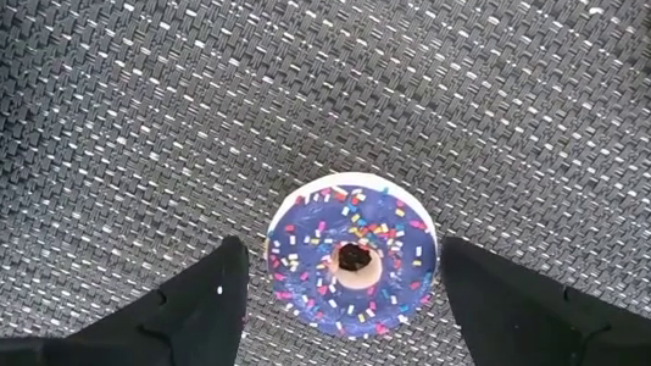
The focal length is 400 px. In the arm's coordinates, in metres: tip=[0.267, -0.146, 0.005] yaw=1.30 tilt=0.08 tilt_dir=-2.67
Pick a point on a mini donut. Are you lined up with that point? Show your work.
Mini donut: at (352, 256)
Spot straight below the gripper: (348, 253)
Gap right in the picture ≈ 0.002 m
Gap up in the picture ≈ -0.004 m
Picture right, in the arm's axes = (cos(yaw), sin(yaw)) = (cos(1.30), sin(1.30)) = (0.267, 0.964)
Picture up, in the arm's axes = (-sin(yaw), cos(yaw)) = (-0.964, 0.267)
Move = gap right * picture right + gap up * picture up = 0.002 * (0.267, 0.964) + (-0.004) * (-0.964, 0.267) = (0.004, 0.001) m
Target = tip + move = (0.267, -0.146) + (0.004, 0.001) = (0.271, -0.145) m
Distance to move = sqrt(0.004^2 + 0.001^2) = 0.004 m
Lined up (within 0.02 m)? 0.004 < 0.02, so yes
